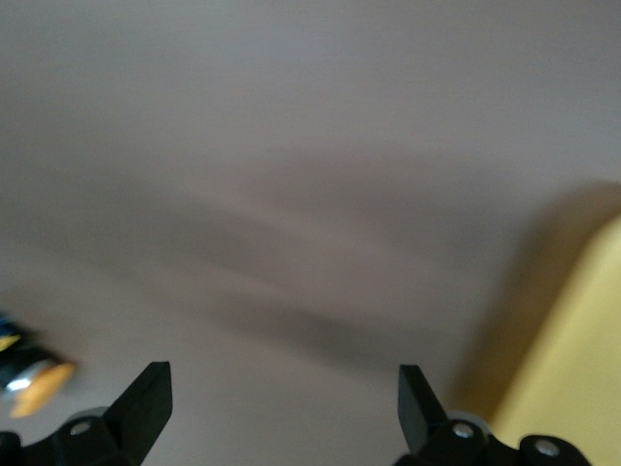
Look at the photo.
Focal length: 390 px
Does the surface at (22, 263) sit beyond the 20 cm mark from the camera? Yes
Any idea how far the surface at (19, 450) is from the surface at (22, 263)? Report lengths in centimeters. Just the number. 19.0
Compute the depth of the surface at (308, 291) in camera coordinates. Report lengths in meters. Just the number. 0.240
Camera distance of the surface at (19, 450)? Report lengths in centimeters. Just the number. 10.4
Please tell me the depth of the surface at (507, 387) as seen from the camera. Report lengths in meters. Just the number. 0.245
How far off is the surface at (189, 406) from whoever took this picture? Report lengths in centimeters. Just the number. 27.7
